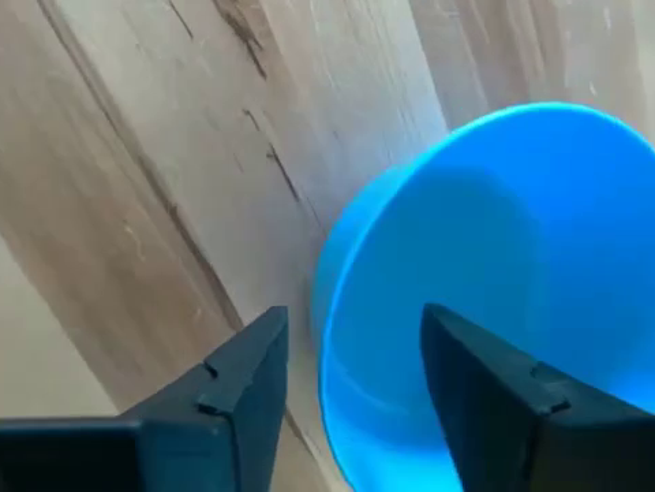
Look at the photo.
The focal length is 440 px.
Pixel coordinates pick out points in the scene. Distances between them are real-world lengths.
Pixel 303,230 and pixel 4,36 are 89 millimeters apart.
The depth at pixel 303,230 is 136 millimeters.
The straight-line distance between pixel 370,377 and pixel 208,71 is 103 millimeters.
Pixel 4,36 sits 102 millimeters from the camera.
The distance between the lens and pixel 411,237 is 135 millimeters.
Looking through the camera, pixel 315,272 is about 138 millimeters away.
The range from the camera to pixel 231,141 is 124 millimeters.
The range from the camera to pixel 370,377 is 140 millimeters.
